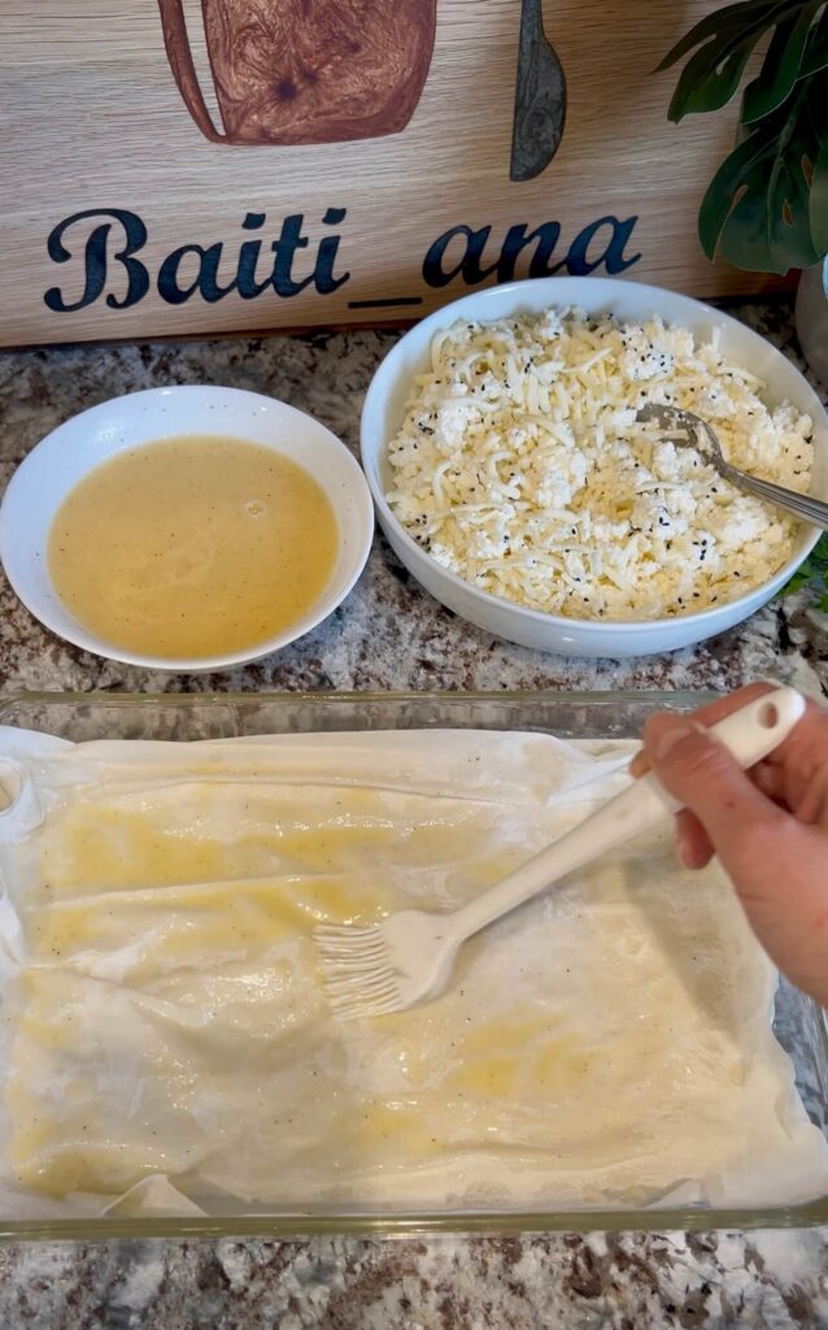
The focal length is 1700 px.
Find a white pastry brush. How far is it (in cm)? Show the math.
Position in the image: (438, 939)
Opposite edges: (330, 999), (805, 704)
Size in the image = √((805 − 330)² + (999 − 704)²) = 559 px
Actual size ≈ 19.5 cm
Distance = focal length × actual size / size in the image = 1700 × 19.5 / 559 = 59.3 cm
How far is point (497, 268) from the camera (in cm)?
75.7
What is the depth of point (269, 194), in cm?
69.4
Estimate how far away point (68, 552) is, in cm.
67.5
